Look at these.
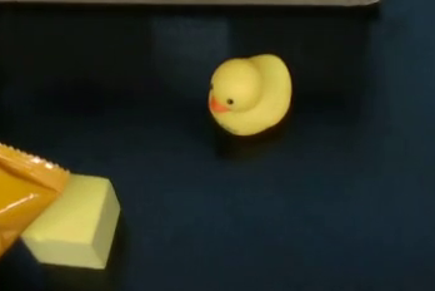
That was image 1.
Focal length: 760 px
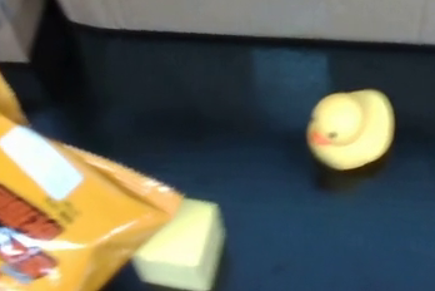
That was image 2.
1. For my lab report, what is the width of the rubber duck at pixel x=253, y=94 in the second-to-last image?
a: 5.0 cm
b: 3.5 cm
a
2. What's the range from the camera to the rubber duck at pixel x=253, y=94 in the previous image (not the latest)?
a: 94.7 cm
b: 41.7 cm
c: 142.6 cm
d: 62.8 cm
b
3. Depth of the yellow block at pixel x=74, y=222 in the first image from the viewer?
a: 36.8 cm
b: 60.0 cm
a
